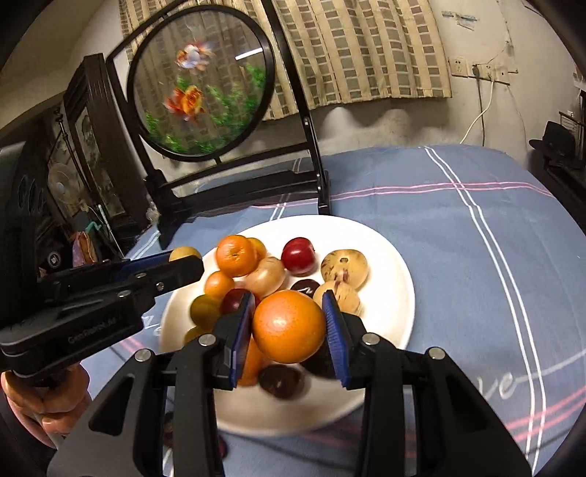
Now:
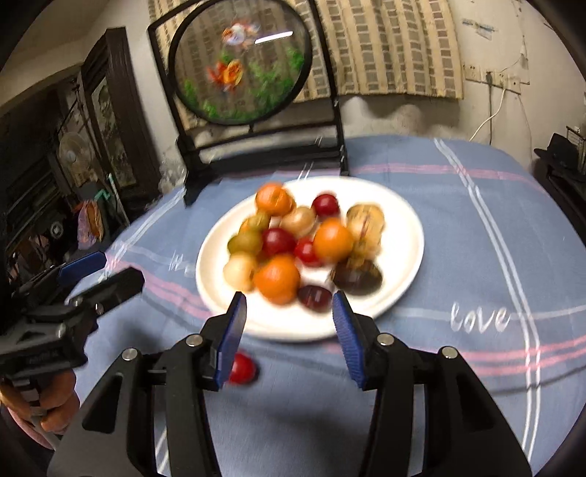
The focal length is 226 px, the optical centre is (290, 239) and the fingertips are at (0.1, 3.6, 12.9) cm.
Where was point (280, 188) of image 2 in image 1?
[244, 237]
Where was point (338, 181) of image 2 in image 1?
[314, 218]
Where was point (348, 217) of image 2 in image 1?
[322, 271]
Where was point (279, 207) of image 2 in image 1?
[242, 264]
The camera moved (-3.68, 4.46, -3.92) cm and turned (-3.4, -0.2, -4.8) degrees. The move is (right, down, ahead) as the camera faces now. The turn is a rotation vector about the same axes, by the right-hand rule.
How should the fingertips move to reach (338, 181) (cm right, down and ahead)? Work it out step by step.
In image 1: (314, 218)
Lens distortion: too large to triangulate
Depth ≈ 32.1 cm
Right of the camera ≈ 7.1 cm
Down from the camera ≈ -8.7 cm
From the fingertips = (right, down, depth) - fingertips = (7.1, -8.7, 32.1) - (0.1, 3.6, 12.9) = (7.0, -12.3, 19.2) cm
If I closed now, would that point be between the fingertips? no
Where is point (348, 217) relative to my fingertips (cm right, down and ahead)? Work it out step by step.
In image 1: (322, 271)
Lens distortion: small
With the camera's turn undone = (322, 271) rotated by (3.4, 0.2, 4.8) degrees = (320, 260)
Parallax in y = 260 - 217 = 43 px
Pixels from centre = 260 - 239 = 21 px
Depth = (focal length * move down - pixels from centre * move ahead) / parallax = (226 * 4.46 - 21 * (-3.92)) / 43 = (1007.96 - (-82.32)) / 43 = 1090.28 / 43 = 25.4 cm
Right of the camera ≈ 6.7 cm
Down from the camera ≈ -2.6 cm
From the fingertips = (right, down, depth) - fingertips = (6.7, -2.6, 25.4) - (0.1, 3.6, 12.9) = (6.6, -6.2, 12.5) cm
If I closed now, would that point be between the fingertips? no
